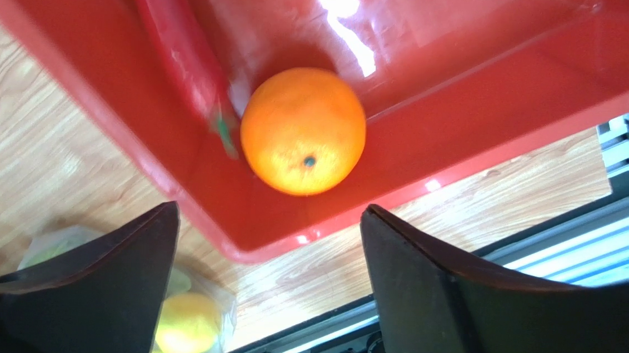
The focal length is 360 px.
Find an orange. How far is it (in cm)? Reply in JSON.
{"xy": [303, 131], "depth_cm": 19.2}
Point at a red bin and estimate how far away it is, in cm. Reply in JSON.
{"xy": [460, 128], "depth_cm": 21.4}
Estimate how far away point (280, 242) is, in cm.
22.8
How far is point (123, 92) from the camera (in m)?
0.187
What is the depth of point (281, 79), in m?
0.205
